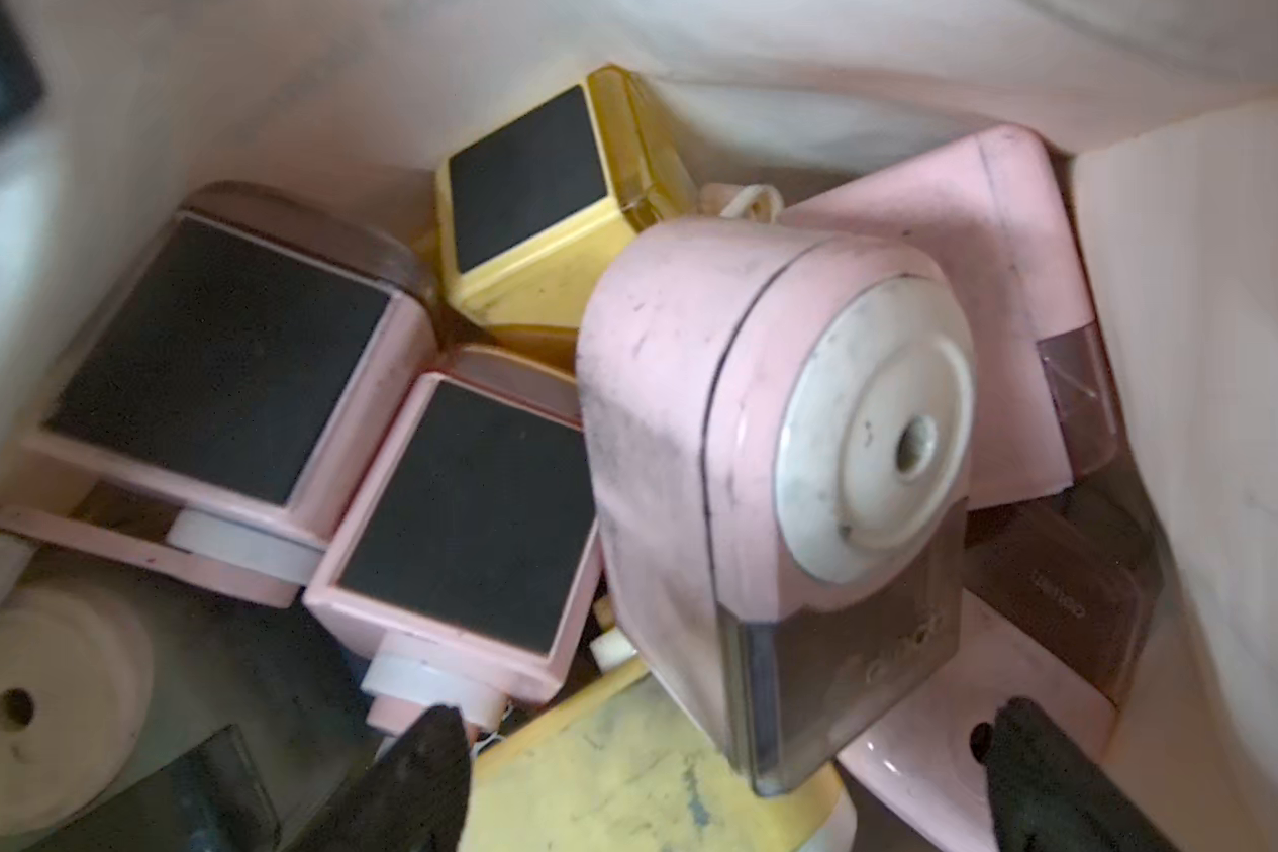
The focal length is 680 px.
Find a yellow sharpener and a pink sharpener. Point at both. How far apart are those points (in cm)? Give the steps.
Yellow sharpener: pixel (547, 196), depth ≈ 14.9 cm
Pink sharpener: pixel (776, 352), depth ≈ 8.9 cm
Difference across the image ≈ 5.6 cm
Depth difference = 14.9 − 8.9 = 6.0 cm
Total distance = √(difference across the image² + depth difference²) = √(5.6² + 6.0²) = 8.2 cm
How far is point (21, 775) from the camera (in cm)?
15.1
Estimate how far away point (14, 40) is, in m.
0.083
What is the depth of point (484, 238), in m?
0.151
